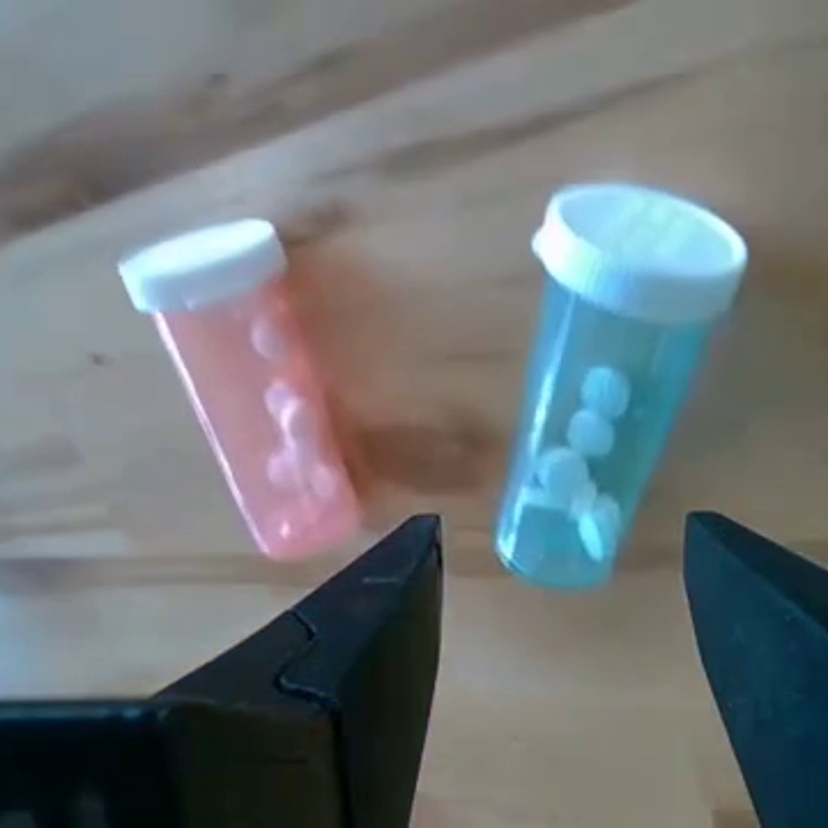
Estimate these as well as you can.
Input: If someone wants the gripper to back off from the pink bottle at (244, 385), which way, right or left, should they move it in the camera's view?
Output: right
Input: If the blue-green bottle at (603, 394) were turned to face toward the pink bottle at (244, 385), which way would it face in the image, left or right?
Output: left
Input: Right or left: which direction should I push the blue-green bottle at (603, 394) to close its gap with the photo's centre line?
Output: left
